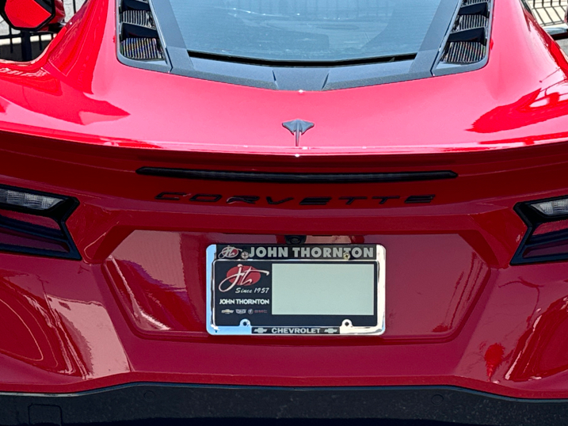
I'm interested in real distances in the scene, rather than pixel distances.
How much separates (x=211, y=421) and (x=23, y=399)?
0.39 meters

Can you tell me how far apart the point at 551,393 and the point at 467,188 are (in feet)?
1.45

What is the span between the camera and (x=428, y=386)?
7.96ft

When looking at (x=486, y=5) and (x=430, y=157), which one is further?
(x=486, y=5)

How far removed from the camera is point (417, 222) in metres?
2.42

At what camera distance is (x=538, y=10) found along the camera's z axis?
15707 mm

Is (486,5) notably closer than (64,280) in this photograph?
No

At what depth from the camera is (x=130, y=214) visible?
2449 millimetres

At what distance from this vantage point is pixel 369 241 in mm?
2425

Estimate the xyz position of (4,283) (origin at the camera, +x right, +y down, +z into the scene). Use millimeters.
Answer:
(-555, 141, 2506)

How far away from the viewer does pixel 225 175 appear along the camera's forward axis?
2414mm

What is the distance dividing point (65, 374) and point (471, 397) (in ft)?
2.63

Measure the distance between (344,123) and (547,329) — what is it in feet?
1.93

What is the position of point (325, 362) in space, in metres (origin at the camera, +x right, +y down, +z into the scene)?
(0.08, 0.29, 2.43)

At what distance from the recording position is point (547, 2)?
53.2 ft

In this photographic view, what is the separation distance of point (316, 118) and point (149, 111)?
0.37 metres

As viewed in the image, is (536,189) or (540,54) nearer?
(536,189)

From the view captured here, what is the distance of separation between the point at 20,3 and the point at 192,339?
2.27m

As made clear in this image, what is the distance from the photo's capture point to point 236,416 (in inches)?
96.1

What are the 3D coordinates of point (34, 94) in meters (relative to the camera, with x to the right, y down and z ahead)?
(-0.56, -0.27, 2.86)

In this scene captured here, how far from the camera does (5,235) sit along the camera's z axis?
252cm
